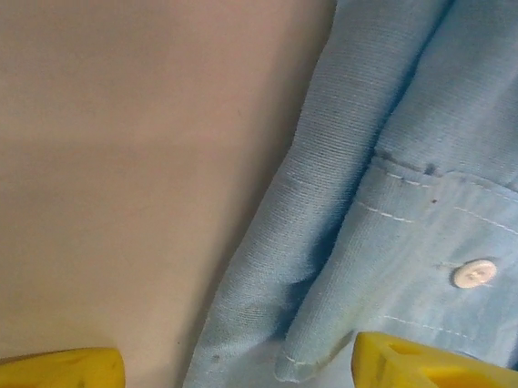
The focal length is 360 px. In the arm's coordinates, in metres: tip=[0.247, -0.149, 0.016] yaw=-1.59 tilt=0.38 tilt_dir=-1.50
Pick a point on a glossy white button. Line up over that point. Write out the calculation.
Glossy white button: at (473, 272)
Going straight down, the gripper lands at: (233, 351)
Error right in the picture ≈ 0.071 m
Error up in the picture ≈ 0.013 m
Picture right, in the arm's axes = (cos(yaw), sin(yaw)) = (cos(-1.59), sin(-1.59)) = (-0.019, -1.000)
Picture up, in the arm's axes = (-sin(yaw), cos(yaw)) = (1.000, -0.019)
Move = error right × picture right + error up × picture up = 0.071 × (-0.019, -1.000) + 0.013 × (1.000, -0.019) = (0.012, -0.071) m
Target = tip + move = (0.247, -0.149) + (0.012, -0.071) = (0.259, -0.220) m
Length of the move = √(0.012² + (-0.071)²) = 0.072 m
Lined up before moving (within 0.02 m)? 0.072 ≥ 0.02, so no
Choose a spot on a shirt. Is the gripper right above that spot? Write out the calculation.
Shirt: at (391, 137)
Going straight down, the gripper lands at: (233, 351)
Error right in the picture ≈ 0.025 m
Error up in the picture ≈ 0.056 m
Picture right, in the arm's axes = (cos(yaw), sin(yaw)) = (cos(-1.59), sin(-1.59)) = (-0.019, -1.000)
Picture up, in the arm's axes = (-sin(yaw), cos(yaw)) = (1.000, -0.019)
Move = error right × picture right + error up × picture up = 0.025 × (-0.019, -1.000) + 0.056 × (1.000, -0.019) = (0.056, -0.026) m
Target = tip + move = (0.247, -0.149) + (0.056, -0.026) = (0.303, -0.175) m
Length of the move = √(0.056² + (-0.026)²) = 0.062 m
Lined up (within 0.02 m)? 0.062 ≥ 0.02, so no
